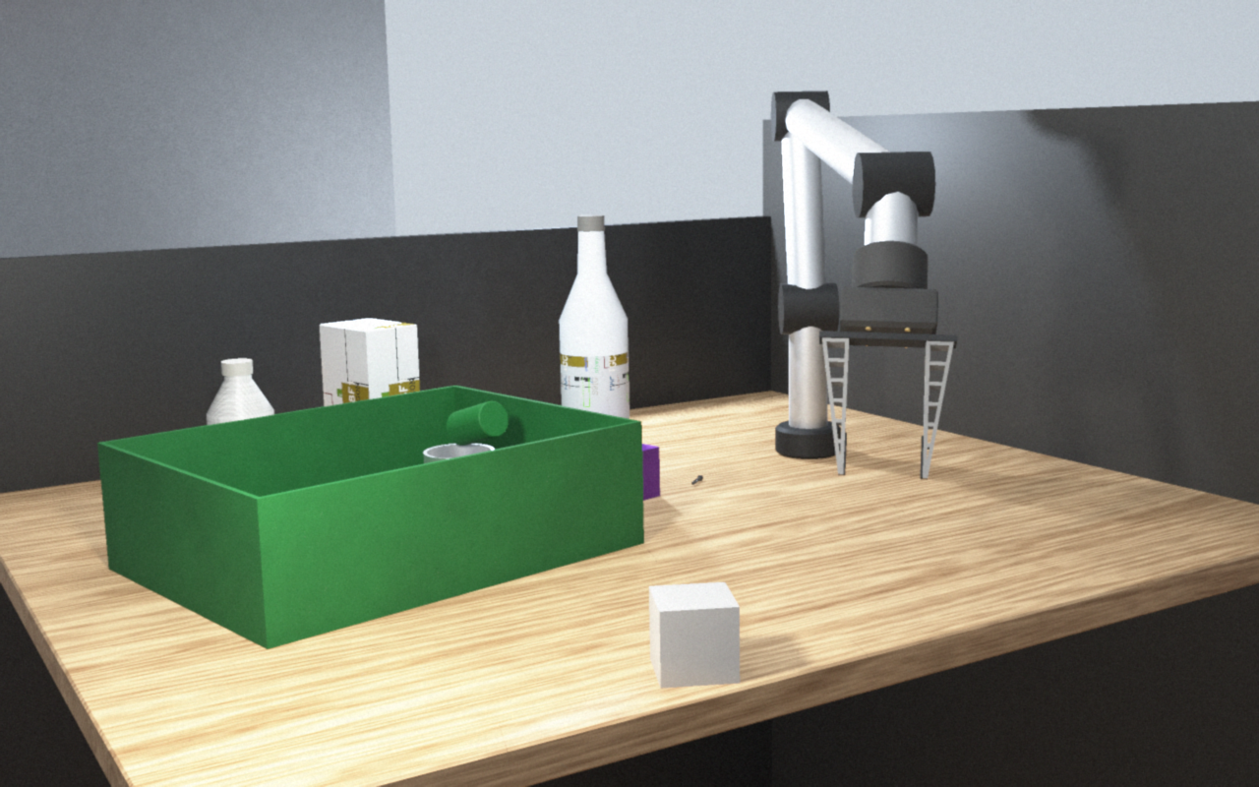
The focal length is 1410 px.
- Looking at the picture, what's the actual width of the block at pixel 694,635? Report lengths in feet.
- roughly 0.2 ft
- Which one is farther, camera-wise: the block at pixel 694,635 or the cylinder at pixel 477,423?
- the cylinder
